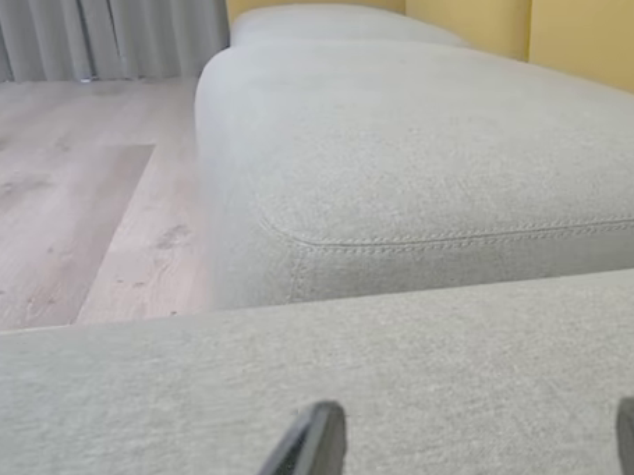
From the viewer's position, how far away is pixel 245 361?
0.731 feet

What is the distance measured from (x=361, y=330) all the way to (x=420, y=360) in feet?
0.111

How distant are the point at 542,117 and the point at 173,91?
270.0 cm

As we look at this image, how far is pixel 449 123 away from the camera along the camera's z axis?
2.035 feet

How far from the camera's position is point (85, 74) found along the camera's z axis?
11.368ft

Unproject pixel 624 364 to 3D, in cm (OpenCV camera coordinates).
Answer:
(9.2, 3.7, 19.2)

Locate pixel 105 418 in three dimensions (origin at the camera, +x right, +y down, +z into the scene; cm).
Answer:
(-5.6, 4.9, 19.4)

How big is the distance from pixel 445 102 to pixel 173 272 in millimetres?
725

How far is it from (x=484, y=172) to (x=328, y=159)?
0.123 meters

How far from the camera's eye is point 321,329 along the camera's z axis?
0.245 meters

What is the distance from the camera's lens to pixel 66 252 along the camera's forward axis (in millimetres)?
1421

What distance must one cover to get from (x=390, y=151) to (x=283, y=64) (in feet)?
1.733

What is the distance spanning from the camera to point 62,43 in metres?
3.423

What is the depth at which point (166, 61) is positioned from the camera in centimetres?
348.2

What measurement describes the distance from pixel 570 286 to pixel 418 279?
0.169 m

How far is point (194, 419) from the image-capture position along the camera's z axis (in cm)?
18.7

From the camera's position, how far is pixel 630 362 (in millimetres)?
191

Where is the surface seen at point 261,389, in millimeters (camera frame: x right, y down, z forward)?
(-16, 44, 201)
